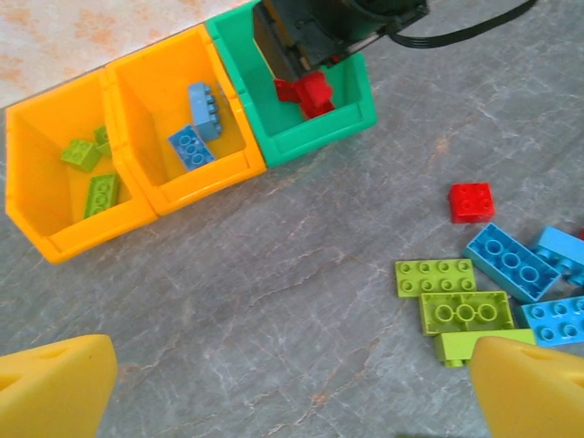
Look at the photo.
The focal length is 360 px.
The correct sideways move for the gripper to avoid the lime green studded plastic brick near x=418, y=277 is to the left.
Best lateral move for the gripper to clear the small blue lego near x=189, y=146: right.
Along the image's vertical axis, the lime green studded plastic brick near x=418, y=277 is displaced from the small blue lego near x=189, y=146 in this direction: down.
